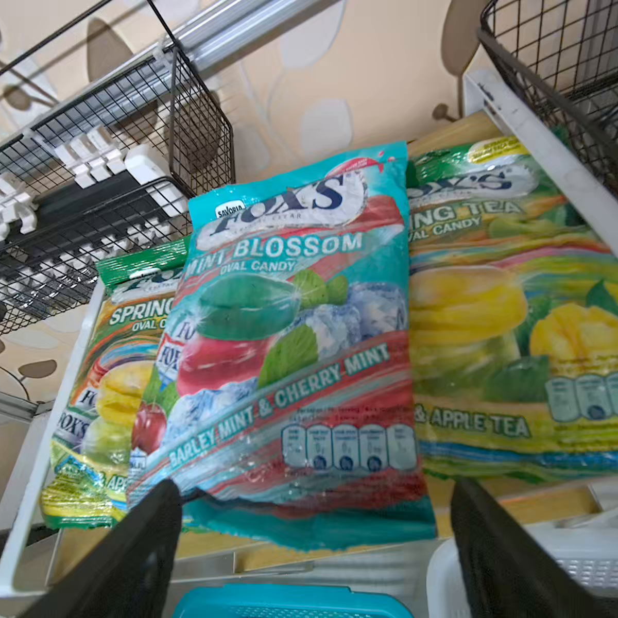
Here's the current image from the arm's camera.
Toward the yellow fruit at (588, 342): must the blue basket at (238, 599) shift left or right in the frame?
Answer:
Right
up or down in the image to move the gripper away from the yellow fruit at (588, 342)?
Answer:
Down
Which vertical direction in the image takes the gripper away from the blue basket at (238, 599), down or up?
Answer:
Up
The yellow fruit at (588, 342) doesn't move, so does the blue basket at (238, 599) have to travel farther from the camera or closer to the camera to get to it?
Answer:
Closer
